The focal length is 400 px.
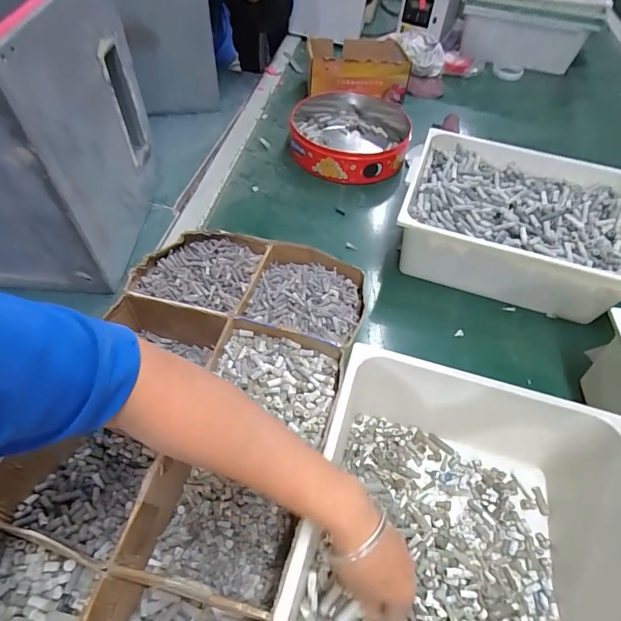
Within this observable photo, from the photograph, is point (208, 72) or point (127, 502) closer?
point (127, 502)

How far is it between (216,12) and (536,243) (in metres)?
1.115

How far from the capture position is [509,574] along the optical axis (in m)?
0.390

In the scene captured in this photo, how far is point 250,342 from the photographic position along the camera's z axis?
43.8 cm

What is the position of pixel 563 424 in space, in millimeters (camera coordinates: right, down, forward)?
(260, 118, 407)

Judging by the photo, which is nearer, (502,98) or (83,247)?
(83,247)

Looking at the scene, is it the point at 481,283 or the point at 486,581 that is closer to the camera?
the point at 486,581

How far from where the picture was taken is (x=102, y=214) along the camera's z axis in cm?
56.7

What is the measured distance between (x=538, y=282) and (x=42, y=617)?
65.6 cm

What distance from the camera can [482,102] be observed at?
1.051 meters

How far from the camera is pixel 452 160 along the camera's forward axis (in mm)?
698

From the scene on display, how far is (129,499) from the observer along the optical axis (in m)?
0.393

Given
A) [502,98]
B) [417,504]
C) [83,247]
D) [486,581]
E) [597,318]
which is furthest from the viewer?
[502,98]

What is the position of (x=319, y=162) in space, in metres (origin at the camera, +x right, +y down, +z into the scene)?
(0.017, -0.277, 0.785)

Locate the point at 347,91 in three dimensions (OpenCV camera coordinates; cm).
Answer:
(8.1, -47.8, 92.2)

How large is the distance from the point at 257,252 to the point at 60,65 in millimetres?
298

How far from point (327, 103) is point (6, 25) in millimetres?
637

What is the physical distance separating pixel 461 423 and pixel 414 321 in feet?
0.671

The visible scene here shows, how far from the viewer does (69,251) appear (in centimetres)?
52.7

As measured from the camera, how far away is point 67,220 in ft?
1.612

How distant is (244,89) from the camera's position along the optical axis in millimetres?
1040

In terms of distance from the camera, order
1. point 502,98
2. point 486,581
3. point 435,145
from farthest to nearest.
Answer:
point 502,98
point 435,145
point 486,581

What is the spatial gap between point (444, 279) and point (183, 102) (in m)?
0.664
